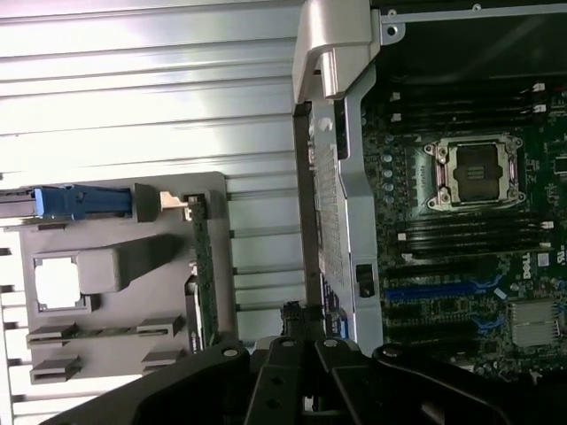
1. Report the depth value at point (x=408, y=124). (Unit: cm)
34.4 cm
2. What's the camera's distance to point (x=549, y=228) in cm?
33.6 cm
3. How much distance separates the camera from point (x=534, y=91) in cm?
33.3 cm
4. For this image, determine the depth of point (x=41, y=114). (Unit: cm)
36.4 cm
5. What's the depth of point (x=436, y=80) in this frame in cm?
34.0 cm
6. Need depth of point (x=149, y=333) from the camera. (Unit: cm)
33.6 cm
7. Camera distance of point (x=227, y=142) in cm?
36.3 cm
